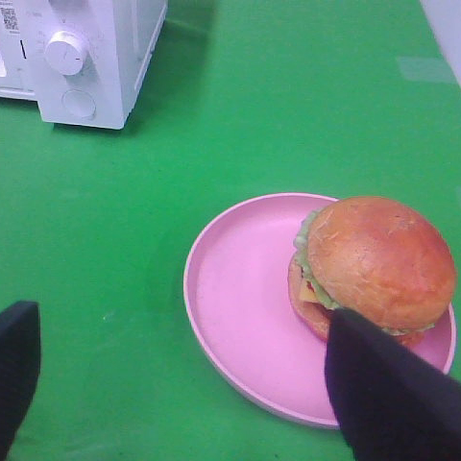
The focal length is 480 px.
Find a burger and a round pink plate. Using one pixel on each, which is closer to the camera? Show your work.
Burger: at (376, 254), depth ≈ 31.1 cm
Round pink plate: at (237, 289), depth ≈ 40.3 cm
Compare the depths: 31.1 < 40.3
Answer: burger
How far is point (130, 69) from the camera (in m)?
0.51
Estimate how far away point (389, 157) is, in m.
0.52
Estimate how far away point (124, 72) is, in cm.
48.8
